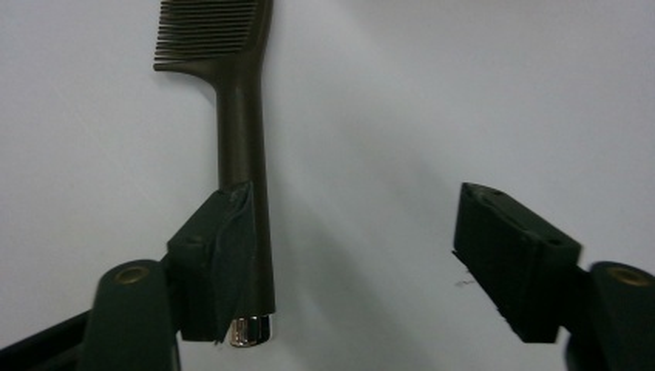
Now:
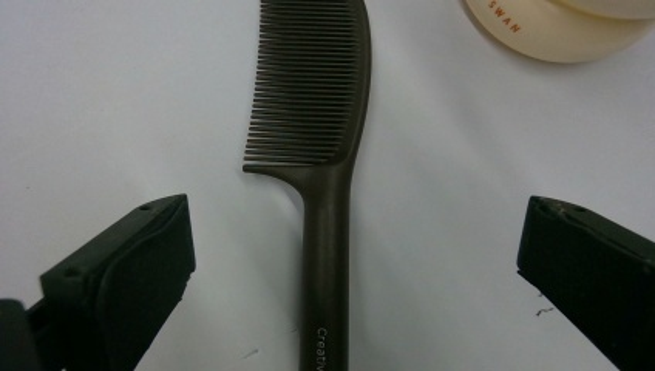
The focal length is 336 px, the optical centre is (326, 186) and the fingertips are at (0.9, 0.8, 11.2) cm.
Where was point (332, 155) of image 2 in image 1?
[241, 44]
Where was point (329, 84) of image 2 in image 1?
out of view
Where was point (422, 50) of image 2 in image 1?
out of view
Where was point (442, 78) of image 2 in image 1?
out of view
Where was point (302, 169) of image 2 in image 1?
[210, 60]
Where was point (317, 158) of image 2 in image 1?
[226, 48]
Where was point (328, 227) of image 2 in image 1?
[238, 104]
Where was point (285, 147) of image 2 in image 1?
[193, 42]
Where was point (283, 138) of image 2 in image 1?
[191, 35]
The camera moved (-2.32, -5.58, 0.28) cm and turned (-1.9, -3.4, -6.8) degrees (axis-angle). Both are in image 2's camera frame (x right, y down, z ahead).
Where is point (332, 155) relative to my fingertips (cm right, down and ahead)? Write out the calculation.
Same point in image 1: (241, 44)
Lens distortion: small
With the camera's turn undone = (241, 44) rotated by (1.9, 3.4, 6.8) degrees = (279, 24)
Shift in y = 24 - 155 = -131 px
Pixels from centre = 24 - 186 = -162 px
Depth = (focal length * move down - pixels from centre * move ahead) / shift = (336 * (-5.58) - (-162) * 0.28) / (-131) = (-1874.88 - (-45.36)) / (-131) = -1829.52 / (-131) = 14.0 cm
Right of the camera = (x - centre x) * depth / focal length = (332 - 326) * 14.0 / 336 = 0.2 cm
Down from the camera = (y - centre y) * depth / focal length = (155 - 186) * 14.0 / 336 = -1.3 cm
From the fingertips = (right, down, depth) - fingertips = (0.2, -1.3, 14.0) - (0.9, 0.8, 11.2) = (-0.7, -2.1, 2.8) cm
Between the fingers? no
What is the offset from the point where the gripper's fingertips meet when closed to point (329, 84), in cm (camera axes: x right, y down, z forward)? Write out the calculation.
Same point in image 1: out of view, so can't triangulate
Estimated depth: about 14.9 cm
Right of the camera = (x - centre x) * depth / focal length = (329 - 326) * 14.9 / 336 = 0.1 cm
Down from the camera = (y - centre y) * depth / focal length = (84 - 186) * 14.9 / 336 = -4.5 cm
From the fingertips = (right, down, depth) - fingertips = (0.1, -4.5, 14.9) - (0.9, 0.8, 11.2) = (-0.8, -5.3, 3.7) cm
Between the fingers? no
